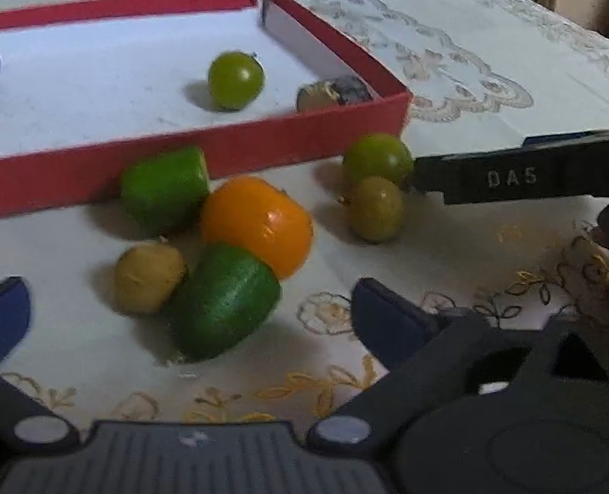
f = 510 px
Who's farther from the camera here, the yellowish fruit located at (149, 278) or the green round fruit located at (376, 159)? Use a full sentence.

Comparing the green round fruit located at (376, 159) and the yellowish fruit located at (149, 278), the more distant object is the green round fruit.

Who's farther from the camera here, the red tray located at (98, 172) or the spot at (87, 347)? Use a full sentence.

Comparing the spot at (87, 347) and the red tray located at (98, 172), the more distant object is the red tray located at (98, 172).

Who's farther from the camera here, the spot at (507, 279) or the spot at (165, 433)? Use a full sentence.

Comparing the spot at (165, 433) and the spot at (507, 279), the more distant object is the spot at (507, 279).

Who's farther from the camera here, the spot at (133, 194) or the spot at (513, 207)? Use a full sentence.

Comparing the spot at (513, 207) and the spot at (133, 194), the more distant object is the spot at (513, 207).

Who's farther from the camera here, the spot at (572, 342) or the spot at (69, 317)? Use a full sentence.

Comparing the spot at (69, 317) and the spot at (572, 342), the more distant object is the spot at (69, 317).

